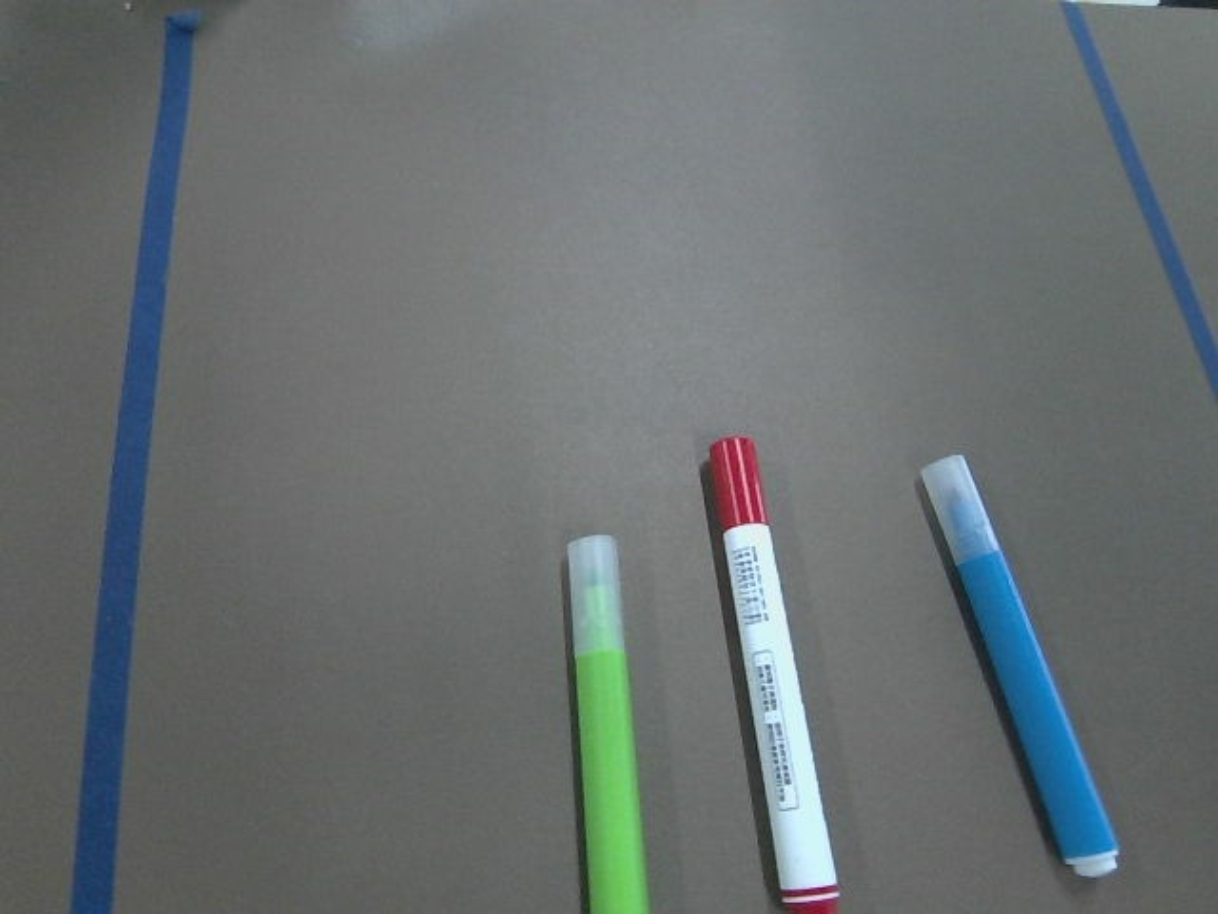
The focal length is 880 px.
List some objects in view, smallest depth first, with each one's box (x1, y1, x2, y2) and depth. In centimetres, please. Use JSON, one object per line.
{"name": "red and white marker", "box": [710, 436, 839, 914], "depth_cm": 24.0}
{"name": "green marker", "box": [567, 535, 649, 914], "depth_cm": 24.2}
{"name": "blue marker", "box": [921, 455, 1119, 878], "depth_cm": 25.9}

